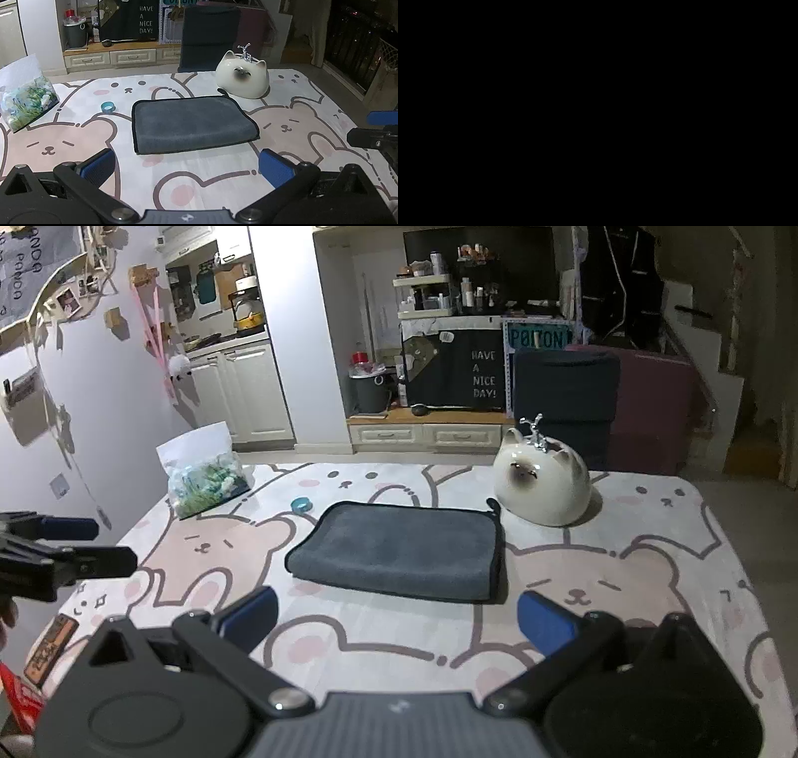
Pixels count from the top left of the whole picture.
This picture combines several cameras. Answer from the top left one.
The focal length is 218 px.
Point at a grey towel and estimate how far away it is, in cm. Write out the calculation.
Pixel: (192, 124)
Endpoints: (131, 128), (253, 120)
Span in the image = sqrt((253 - 131)^2 + (128 - 120)^2) = 122 px
Actual span: about 30.4 cm
Distance from the camera = focal length * actual span / span in the image = 218 * 30.4 / 122 = 54.3 cm
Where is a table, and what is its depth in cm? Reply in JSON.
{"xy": [71, 140], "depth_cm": 46.9}
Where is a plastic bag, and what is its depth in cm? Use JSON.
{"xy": [25, 97], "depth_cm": 47.4}
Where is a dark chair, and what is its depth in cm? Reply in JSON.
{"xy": [210, 39], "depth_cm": 137.2}
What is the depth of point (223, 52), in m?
1.467
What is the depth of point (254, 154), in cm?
48.9
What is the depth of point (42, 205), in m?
0.054
